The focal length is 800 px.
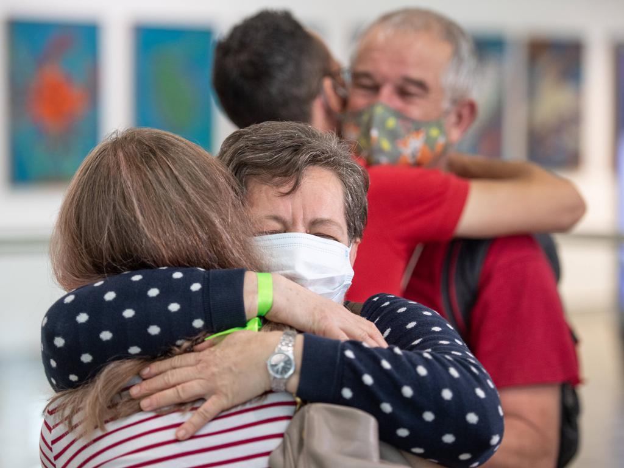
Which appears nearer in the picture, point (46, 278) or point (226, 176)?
point (226, 176)

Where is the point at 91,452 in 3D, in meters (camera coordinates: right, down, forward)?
(-0.37, 0.37, 1.35)

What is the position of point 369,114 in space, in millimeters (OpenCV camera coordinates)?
(179, -373, 2475)

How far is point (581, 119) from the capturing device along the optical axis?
30.4 ft

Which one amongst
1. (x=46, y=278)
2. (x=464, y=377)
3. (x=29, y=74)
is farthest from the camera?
(x=29, y=74)

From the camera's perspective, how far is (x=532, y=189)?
2346mm

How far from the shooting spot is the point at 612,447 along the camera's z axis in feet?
16.3

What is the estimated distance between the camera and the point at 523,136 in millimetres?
9094

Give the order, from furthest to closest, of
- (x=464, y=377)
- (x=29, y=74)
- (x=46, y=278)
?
(x=29, y=74), (x=46, y=278), (x=464, y=377)

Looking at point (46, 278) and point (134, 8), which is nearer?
point (46, 278)

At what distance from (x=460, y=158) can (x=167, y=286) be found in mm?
1696

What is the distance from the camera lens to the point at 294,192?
154 cm

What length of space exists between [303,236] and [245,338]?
263 millimetres

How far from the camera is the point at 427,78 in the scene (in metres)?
2.48

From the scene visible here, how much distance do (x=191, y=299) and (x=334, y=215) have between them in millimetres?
380

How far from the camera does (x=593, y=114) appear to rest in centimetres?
932

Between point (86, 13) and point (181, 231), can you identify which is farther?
point (86, 13)

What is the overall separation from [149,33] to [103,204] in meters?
6.68

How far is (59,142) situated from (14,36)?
3.42ft

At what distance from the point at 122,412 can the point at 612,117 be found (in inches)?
356

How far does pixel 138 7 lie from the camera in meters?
7.65

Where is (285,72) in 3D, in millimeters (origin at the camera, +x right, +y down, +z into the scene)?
(-82, -498, 2447)

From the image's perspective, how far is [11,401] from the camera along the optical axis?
550 centimetres
